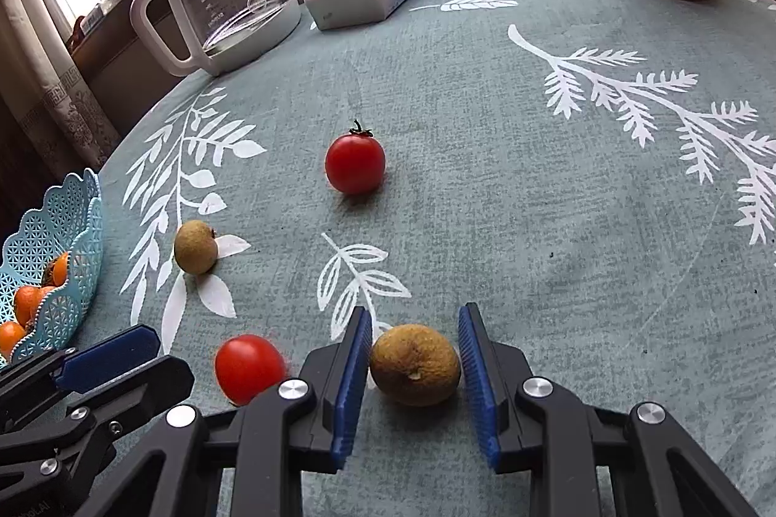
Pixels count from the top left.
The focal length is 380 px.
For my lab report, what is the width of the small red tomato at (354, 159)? about 3.0 cm
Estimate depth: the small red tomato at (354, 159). about 17.1 cm
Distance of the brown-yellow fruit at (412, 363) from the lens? about 10.7 cm
